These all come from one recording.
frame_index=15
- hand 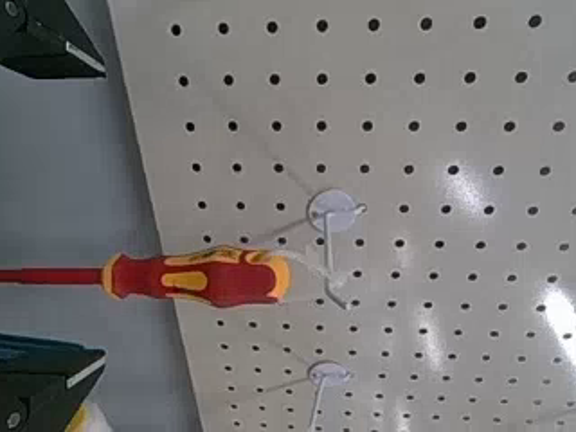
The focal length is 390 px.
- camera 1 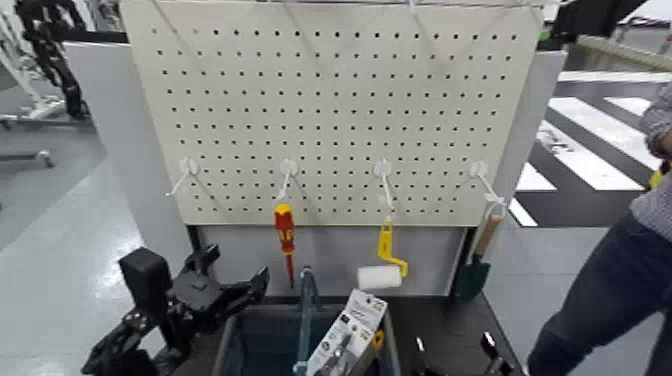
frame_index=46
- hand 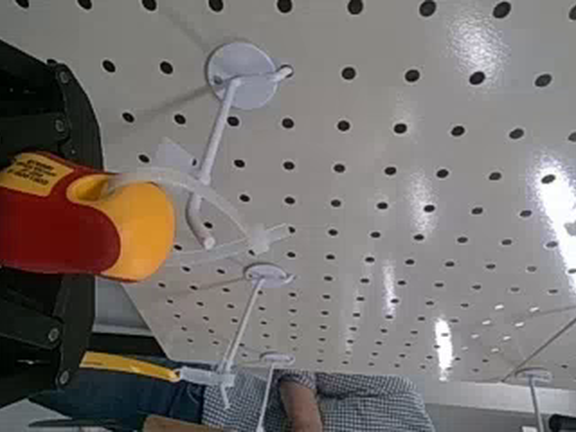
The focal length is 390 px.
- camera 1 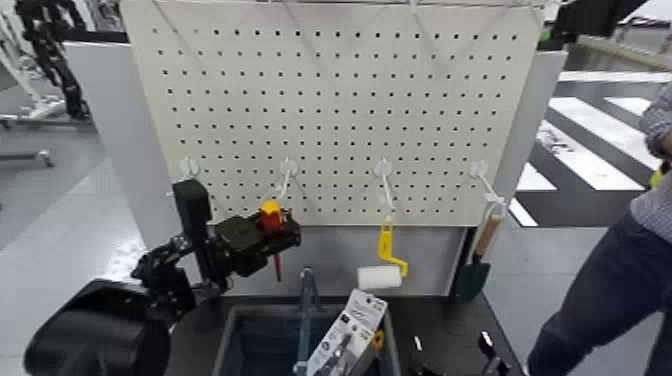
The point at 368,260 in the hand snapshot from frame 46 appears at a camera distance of 287 millimetres.
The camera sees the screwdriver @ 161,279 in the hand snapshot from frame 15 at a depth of 206 millimetres.
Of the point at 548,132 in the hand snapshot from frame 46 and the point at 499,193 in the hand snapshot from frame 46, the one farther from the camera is the point at 499,193 in the hand snapshot from frame 46.
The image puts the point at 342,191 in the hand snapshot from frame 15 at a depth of 270 millimetres.
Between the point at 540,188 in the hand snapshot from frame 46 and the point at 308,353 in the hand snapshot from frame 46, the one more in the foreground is the point at 540,188 in the hand snapshot from frame 46.
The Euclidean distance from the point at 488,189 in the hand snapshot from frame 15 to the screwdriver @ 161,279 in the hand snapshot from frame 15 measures 214 millimetres.
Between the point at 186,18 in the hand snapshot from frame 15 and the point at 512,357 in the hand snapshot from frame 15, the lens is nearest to the point at 186,18 in the hand snapshot from frame 15.
